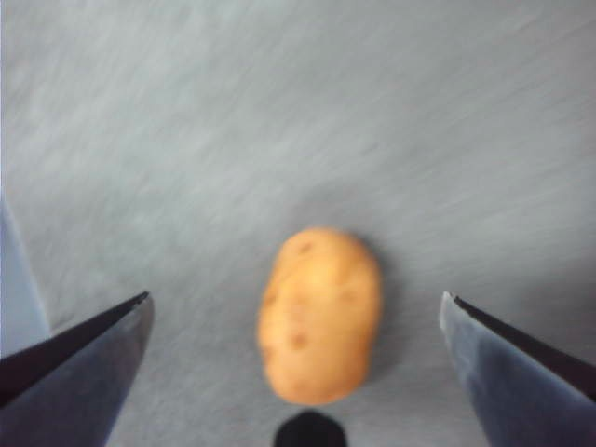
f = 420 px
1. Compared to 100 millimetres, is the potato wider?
no
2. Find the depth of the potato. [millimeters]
roughly 201 millimetres
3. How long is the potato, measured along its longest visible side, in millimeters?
roughly 91 millimetres
